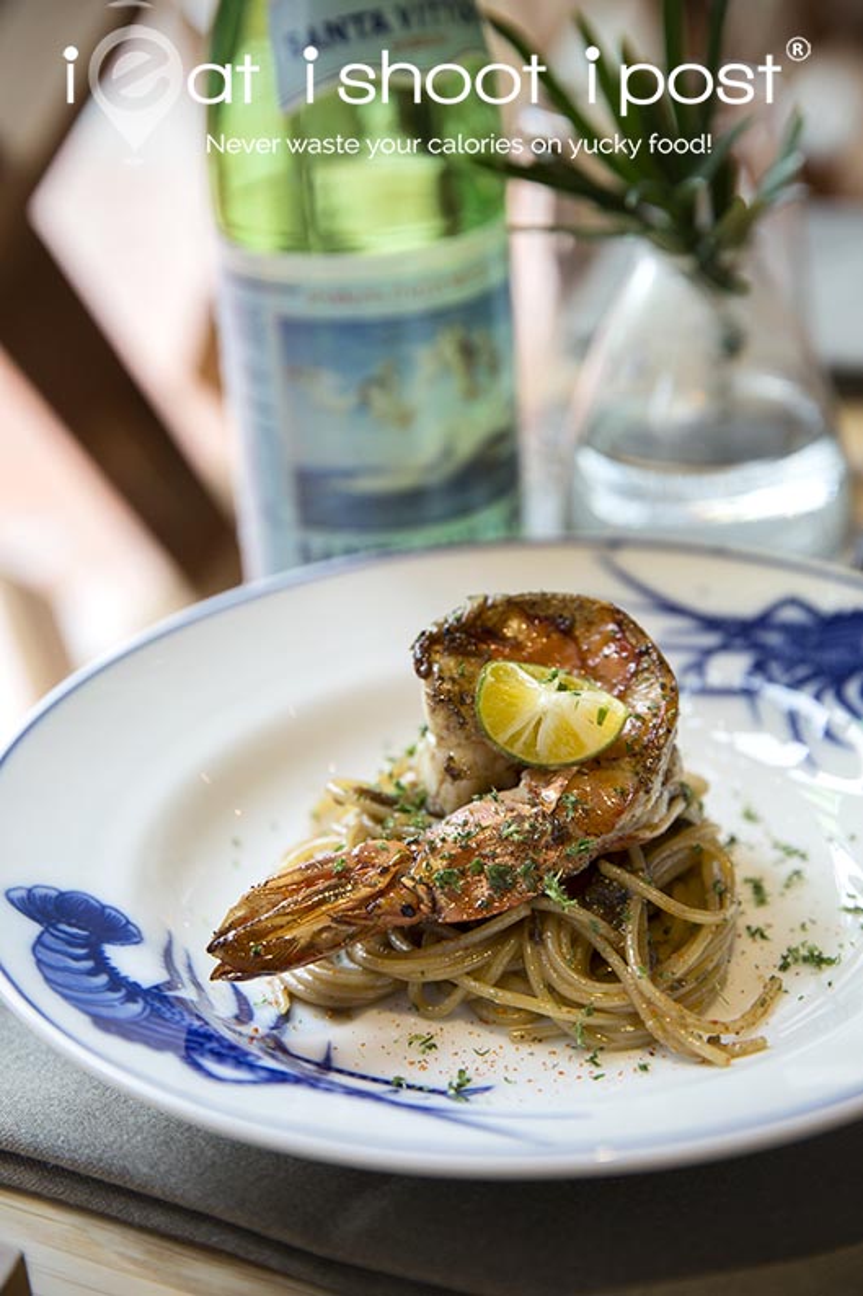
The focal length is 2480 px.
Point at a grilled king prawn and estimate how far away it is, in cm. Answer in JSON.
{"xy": [483, 794], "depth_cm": 56.1}
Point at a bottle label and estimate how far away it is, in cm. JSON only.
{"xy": [371, 395], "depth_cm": 70.8}
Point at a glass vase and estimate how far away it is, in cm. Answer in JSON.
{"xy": [708, 418], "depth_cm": 74.2}
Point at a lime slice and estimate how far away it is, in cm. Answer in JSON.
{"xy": [545, 714], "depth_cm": 53.8}
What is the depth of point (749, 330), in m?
0.740
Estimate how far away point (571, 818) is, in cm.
52.9
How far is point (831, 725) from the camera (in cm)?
61.7
